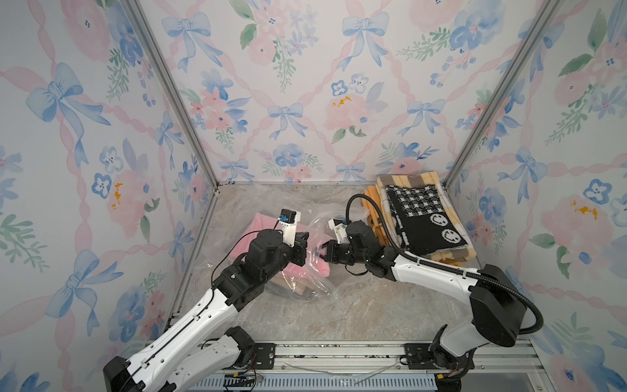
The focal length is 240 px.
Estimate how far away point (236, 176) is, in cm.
125.1
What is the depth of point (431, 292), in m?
0.891
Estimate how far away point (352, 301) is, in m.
0.873
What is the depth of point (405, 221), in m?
0.939
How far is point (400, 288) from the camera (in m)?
0.902
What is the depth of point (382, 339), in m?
0.795
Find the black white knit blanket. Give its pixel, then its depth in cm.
(401, 198), 100.9 cm
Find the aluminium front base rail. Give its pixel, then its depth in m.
(310, 358), 0.767 m
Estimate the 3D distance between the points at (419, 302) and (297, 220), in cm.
57.6
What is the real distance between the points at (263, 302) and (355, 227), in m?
0.459
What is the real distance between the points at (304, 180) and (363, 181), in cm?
31.3
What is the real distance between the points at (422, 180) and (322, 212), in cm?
60.5
